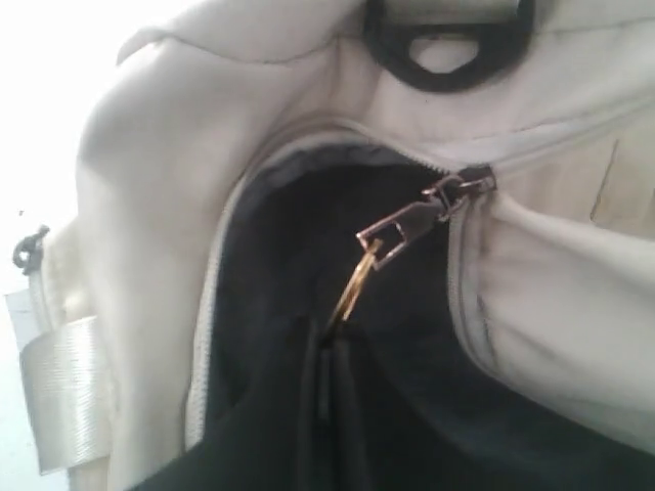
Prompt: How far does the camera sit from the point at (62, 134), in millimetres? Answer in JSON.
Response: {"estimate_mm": 295}

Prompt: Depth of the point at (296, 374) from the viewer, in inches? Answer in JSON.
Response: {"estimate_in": 3.5}

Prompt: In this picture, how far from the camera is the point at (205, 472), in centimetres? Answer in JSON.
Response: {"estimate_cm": 6.1}

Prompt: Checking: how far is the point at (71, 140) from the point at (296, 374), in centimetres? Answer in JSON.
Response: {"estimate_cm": 26.0}

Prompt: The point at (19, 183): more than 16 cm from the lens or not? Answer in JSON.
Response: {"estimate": true}

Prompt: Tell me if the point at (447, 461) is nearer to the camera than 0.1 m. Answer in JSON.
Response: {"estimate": true}

